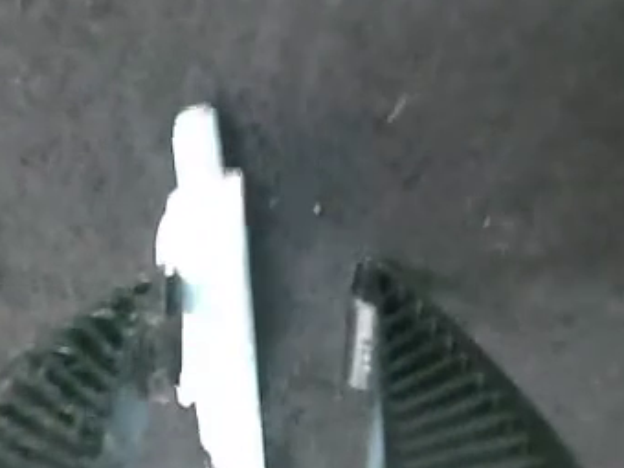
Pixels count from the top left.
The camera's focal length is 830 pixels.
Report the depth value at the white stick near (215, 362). 13.3 centimetres from the camera.
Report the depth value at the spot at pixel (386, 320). 11.6 centimetres from the camera.
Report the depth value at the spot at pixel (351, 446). 15.8 centimetres from the camera.
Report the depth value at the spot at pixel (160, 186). 12.1 centimetres from the camera.
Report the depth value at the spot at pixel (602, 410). 14.5 centimetres from the camera.
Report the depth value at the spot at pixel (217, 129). 11.4 centimetres from the camera.
